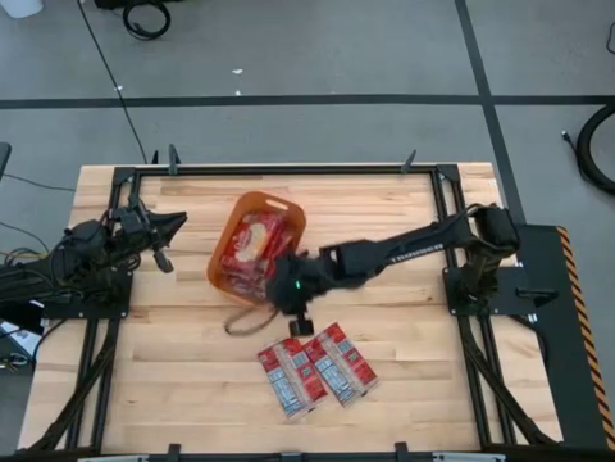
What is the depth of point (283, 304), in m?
0.770
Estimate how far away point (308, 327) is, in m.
0.816
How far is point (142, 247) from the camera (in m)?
0.842
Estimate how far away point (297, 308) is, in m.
0.836
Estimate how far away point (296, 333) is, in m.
0.798
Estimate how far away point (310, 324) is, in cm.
82.6
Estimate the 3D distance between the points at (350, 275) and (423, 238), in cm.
13.8
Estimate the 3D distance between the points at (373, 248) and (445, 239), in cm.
11.9
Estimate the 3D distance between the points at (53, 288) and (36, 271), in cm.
9.0
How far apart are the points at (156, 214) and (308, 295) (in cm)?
35.7
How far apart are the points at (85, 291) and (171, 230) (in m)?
0.247
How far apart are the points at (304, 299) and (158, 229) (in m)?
0.330
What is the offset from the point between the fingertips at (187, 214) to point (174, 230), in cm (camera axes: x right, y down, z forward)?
-2.6, 3.3, -0.6
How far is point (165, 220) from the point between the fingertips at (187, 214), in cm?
4.6
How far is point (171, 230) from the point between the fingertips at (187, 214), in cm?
5.0
